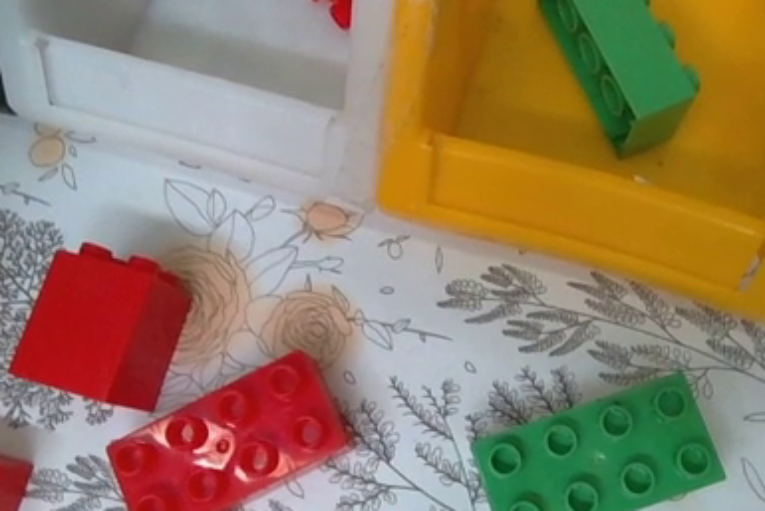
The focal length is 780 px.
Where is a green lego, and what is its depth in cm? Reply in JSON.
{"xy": [597, 460], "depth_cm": 21.1}
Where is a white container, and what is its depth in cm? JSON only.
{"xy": [173, 84], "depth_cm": 22.2}
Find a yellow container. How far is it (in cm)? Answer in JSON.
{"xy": [452, 183], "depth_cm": 21.3}
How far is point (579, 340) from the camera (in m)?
0.24
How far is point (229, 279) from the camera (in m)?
0.25
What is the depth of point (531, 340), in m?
0.24
